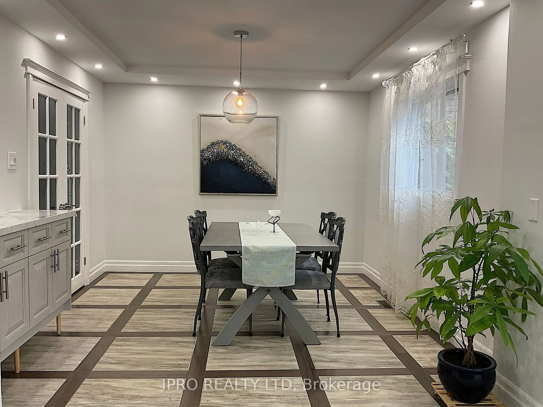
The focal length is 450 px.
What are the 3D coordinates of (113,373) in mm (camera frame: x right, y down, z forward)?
(-1017, 1095, 2922)

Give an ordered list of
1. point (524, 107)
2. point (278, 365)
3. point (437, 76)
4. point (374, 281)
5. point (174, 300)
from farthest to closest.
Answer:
point (374, 281)
point (174, 300)
point (437, 76)
point (278, 365)
point (524, 107)

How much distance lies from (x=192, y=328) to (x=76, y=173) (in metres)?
2.26

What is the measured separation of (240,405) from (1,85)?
282 cm

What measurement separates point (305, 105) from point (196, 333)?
342cm

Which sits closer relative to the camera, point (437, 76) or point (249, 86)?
point (437, 76)

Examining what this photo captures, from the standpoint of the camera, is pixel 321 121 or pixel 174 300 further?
pixel 321 121

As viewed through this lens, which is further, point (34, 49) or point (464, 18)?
point (34, 49)

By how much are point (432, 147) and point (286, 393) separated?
229 cm

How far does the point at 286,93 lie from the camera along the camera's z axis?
591 cm

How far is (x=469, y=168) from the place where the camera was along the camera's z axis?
3.39 m

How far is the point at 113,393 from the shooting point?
8.72 feet

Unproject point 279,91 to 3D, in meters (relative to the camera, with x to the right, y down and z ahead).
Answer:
(0.10, -1.45, 5.90)

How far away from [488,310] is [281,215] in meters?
3.96

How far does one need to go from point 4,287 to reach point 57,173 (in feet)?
6.60

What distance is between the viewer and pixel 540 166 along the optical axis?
2.30m

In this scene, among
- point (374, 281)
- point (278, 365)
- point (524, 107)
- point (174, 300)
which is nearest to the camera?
point (524, 107)

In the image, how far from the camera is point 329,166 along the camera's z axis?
602cm

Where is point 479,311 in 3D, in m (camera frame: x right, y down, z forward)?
(0.99, 0.52, 2.17)

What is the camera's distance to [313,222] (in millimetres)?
6031

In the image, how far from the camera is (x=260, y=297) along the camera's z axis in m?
3.53

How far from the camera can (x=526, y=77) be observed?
2.41 metres

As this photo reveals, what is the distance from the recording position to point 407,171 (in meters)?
4.41
